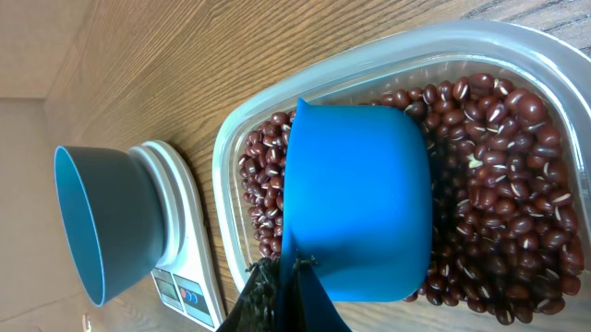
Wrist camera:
- Does the part of the white scale at (183, 276) fall inside the right half of the frame?
1) no 2) yes
- 1) no
- If an object sitting exactly at the photo's centre swapped places with the blue bowl at (107, 197), which way would that object move, left or right?
1) right 2) left
- 2) left
